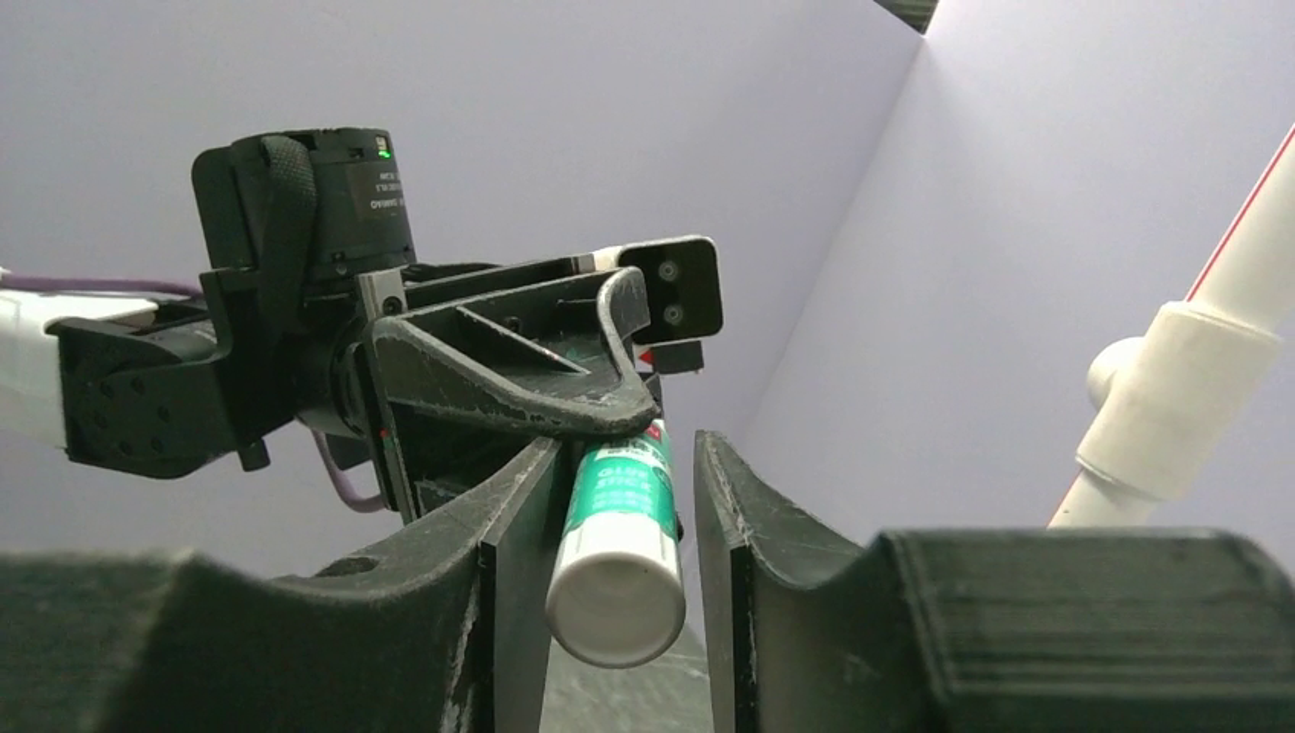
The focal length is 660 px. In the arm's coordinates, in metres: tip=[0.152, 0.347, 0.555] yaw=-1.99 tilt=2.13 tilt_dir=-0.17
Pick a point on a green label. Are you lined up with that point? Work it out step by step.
Green label: pixel (622, 477)
Where the gripper would land if it went straight down: (634, 446)
Offset right in the picture ≈ -0.003 m
Offset up in the picture ≈ -0.033 m
Picture right, in the arm's axes = (cos(yaw), sin(yaw)) = (cos(-1.99), sin(-1.99)) = (-0.407, -0.913)
Picture up, in the arm's axes = (-sin(yaw), cos(yaw)) = (0.913, -0.407)
Move = offset right · picture right + offset up · picture up = -0.003 · (-0.407, -0.913) + (-0.033) · (0.913, -0.407) = (-0.029, 0.016) m
Target = tip + move = (0.152, 0.347) + (-0.029, 0.016) = (0.123, 0.363) m
Distance to move = √((-0.029)² + 0.016²) = 0.033 m
Lined up (within 0.02 m)? 0.033 ≥ 0.02, so no
